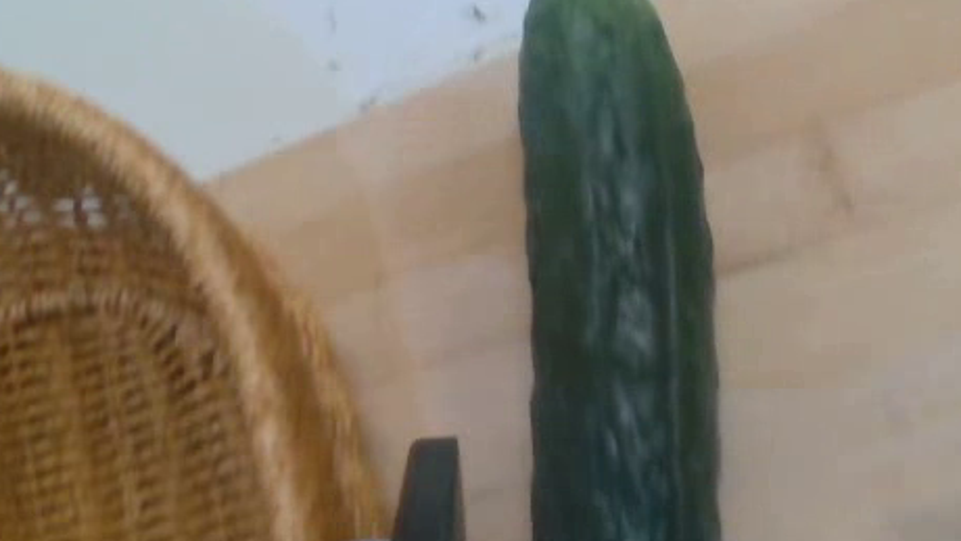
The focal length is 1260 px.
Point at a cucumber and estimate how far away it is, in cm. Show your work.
Position in the image: (617, 339)
Edges: (530, 313), (712, 307)
Apparent span = √((712 - 530)² + (313 - 307)²) = 182 px
Actual span ≈ 3.8 cm
Depth = focal length × actual span / apparent span = 1260 × 3.8 / 182 = 26.3 cm
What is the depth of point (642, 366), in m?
0.253
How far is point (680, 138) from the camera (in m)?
0.270
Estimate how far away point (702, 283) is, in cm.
26.7
